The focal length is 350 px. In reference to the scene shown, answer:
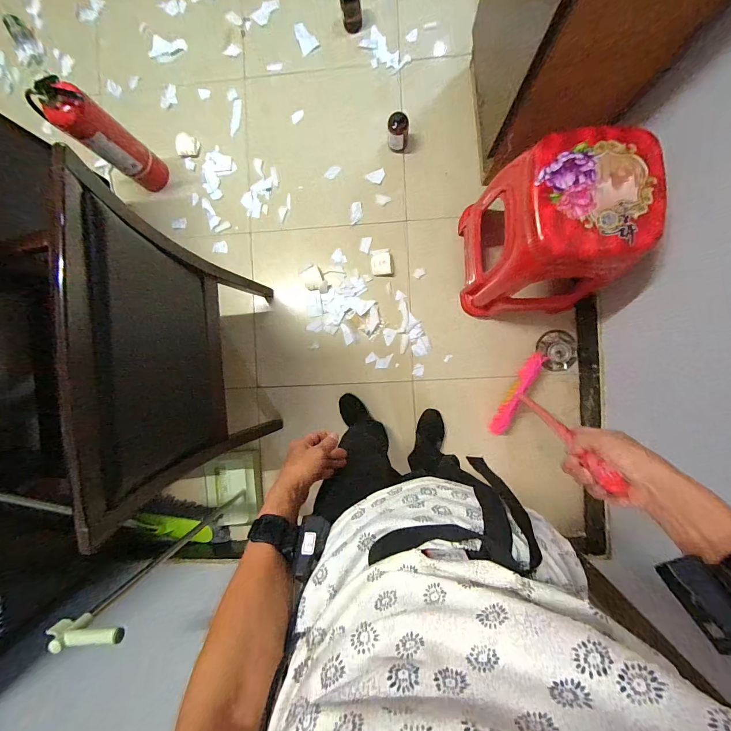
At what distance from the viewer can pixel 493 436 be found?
126.0 centimetres

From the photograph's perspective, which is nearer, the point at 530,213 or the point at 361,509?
the point at 361,509

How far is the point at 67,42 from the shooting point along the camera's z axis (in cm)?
132.2

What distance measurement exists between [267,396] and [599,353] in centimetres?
113.9

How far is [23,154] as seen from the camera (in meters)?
0.90

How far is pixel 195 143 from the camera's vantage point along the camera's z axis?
4.187 ft

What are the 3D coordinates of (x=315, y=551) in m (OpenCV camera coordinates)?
(-0.059, 0.219, 0.408)

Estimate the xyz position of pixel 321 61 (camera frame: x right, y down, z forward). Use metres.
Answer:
(-0.157, -1.095, 1.248)

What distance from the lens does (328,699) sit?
20.1cm

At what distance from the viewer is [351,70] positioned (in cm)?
125.0

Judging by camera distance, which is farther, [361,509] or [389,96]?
[389,96]

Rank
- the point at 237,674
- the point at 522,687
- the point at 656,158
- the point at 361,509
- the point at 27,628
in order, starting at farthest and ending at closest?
the point at 27,628
the point at 656,158
the point at 361,509
the point at 237,674
the point at 522,687

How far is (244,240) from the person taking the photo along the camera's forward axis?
1.29 metres

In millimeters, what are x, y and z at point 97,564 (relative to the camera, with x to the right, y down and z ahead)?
(-812, 601, 1049)

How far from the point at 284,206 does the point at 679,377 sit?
131.1cm

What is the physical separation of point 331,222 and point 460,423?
87.5cm

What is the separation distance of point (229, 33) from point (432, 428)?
1615 millimetres

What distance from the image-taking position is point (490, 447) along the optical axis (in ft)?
4.13

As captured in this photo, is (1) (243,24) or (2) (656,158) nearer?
(2) (656,158)

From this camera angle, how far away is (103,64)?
1.34 m

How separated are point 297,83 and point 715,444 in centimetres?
164.7

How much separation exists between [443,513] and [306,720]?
0.680 feet

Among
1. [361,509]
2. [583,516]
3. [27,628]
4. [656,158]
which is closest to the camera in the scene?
[361,509]
